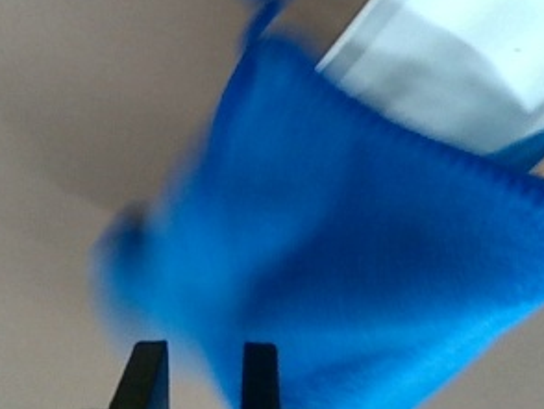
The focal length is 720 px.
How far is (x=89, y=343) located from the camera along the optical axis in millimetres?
406

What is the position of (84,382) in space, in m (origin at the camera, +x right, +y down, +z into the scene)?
(-0.109, 0.102, 0.421)

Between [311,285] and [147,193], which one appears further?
[147,193]

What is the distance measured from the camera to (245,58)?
0.311m

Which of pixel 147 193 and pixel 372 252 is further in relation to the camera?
pixel 147 193

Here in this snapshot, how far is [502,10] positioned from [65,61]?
0.195 metres

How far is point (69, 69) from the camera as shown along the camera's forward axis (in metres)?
0.317

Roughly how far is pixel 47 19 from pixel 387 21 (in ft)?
0.488

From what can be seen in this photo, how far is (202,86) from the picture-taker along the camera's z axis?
326mm

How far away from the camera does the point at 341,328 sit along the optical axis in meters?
0.258

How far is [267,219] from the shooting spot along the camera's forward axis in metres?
0.294

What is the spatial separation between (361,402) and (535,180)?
0.103 metres

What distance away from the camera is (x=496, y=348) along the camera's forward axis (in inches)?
16.75

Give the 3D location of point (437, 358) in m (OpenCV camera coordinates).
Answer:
(0.056, 0.051, 0.249)

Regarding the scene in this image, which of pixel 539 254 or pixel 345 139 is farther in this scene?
pixel 345 139

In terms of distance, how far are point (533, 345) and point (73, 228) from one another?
26.8 centimetres

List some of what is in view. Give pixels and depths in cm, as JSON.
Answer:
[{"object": "towel", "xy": [393, 265], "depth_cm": 24.9}]

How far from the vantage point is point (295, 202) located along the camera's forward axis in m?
0.285
